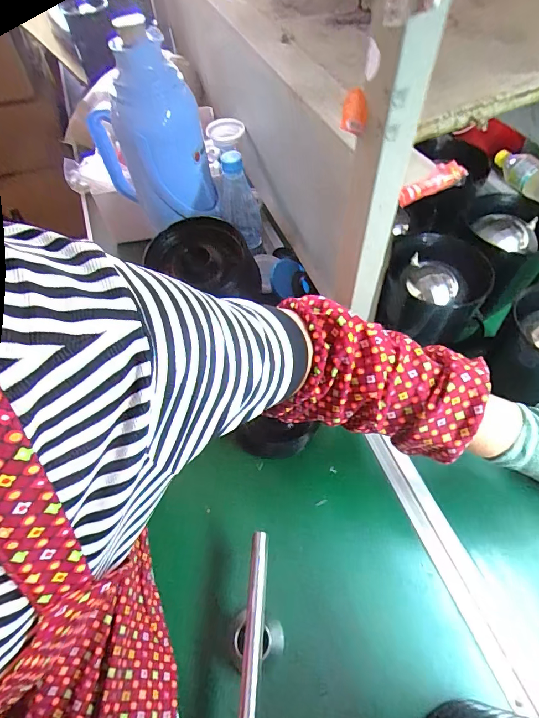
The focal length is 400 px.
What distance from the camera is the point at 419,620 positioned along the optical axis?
454mm

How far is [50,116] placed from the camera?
3.608ft

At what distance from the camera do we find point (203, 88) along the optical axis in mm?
986

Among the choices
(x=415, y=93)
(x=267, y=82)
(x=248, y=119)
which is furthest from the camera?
(x=248, y=119)

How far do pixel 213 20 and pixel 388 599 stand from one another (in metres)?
0.977

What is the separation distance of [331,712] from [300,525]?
7.25 inches

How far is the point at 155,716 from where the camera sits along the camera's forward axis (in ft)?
1.238

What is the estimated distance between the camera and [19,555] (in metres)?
0.212

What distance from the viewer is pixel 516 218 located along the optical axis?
57.9 cm

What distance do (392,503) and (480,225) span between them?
0.416m

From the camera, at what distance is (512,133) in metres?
0.823

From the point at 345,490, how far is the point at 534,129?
810mm

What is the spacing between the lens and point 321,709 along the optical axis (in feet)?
1.357

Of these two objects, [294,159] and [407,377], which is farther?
[294,159]

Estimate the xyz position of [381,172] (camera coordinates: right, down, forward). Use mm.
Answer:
(92, -154, 327)

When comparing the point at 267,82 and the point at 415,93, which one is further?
the point at 267,82

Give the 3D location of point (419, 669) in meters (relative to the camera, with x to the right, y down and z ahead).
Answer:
(0.161, 0.333, 0.427)

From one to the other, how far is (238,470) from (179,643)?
204 mm

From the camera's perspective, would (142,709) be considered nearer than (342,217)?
Yes

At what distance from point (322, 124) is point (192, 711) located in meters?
0.657

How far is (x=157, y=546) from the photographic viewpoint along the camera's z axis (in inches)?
19.94

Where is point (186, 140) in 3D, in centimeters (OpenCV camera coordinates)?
(-12.3, -32.6, 59.2)

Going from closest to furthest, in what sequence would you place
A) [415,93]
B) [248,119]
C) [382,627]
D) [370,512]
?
1. [415,93]
2. [382,627]
3. [370,512]
4. [248,119]
